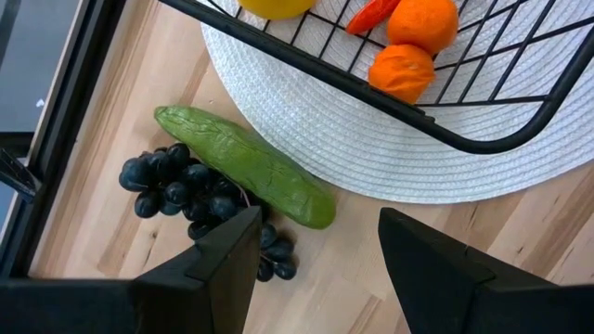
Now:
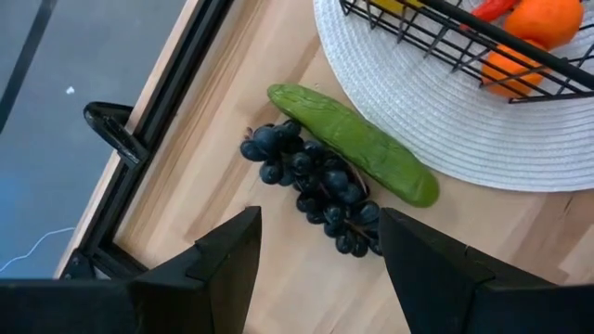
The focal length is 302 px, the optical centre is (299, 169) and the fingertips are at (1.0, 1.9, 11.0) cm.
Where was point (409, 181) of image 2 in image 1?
[299, 202]
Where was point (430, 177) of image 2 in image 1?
[322, 197]
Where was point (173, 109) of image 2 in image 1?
[69, 136]
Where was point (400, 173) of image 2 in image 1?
[288, 195]
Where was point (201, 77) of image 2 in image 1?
[97, 99]
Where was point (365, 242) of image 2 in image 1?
[268, 266]
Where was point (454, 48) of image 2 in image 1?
[343, 58]
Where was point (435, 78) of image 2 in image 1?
[328, 87]
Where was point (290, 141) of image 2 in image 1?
[173, 167]
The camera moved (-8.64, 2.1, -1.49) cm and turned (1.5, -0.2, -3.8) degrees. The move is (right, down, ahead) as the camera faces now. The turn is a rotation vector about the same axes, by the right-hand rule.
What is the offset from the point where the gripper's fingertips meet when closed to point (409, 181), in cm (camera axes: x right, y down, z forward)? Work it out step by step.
Same point in image 1: (299, 202)
Lens distortion: small
Corrected for the turn = (299, 202) rotated by (-1.5, 0.2, 3.8) degrees = (298, 210)
Parallax in x = 298 - 409 = -111 px
Pixels from centre = 298 - 299 = -1 px
Depth = (focal length * move right - pixels from centre * move ahead) / parallax = (302 * (-8.64) - (-1) * (-1.49)) / (-111) = (-2609.28 - 1.49) / (-111) = -2610.77 / (-111) = 23.5 cm
Right of the camera = (x - centre x) * depth / focal length = (409 - 299) * 23.5 / 302 = 8.6 cm
Down from the camera = (y - centre y) * depth / focal length = (181 - 169) * 23.5 / 302 = 0.9 cm
From the fingertips = (right, down, depth) - fingertips = (8.6, 0.9, 23.5) - (1.0, 1.9, 11.0) = (7.6, -1.0, 12.5) cm
Is that point where the fingertips would close? no
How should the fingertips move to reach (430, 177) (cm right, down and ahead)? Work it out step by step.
Same point in image 1: (322, 197)
Lens distortion: small
Corrected for the turn = (322, 197) rotated by (-1.5, 0.2, 3.8) degrees = (321, 207)
Parallax in x = 321 - 430 = -109 px
Pixels from centre = 321 - 299 = 22 px
Depth = (focal length * move right - pixels from centre * move ahead) / parallax = (302 * (-8.64) - 22 * (-1.49)) / (-109) = (-2609.28 - (-32.78)) / (-109) = -2576.5 / (-109) = 23.6 cm
Right of the camera = (x - centre x) * depth / focal length = (430 - 299) * 23.6 / 302 = 10.2 cm
Down from the camera = (y - centre y) * depth / focal length = (177 - 169) * 23.6 / 302 = 0.6 cm
From the fingertips = (right, down, depth) - fingertips = (10.2, 0.6, 23.6) - (1.0, 1.9, 11.0) = (9.2, -1.3, 12.6) cm
Is that point where the fingertips would close? no
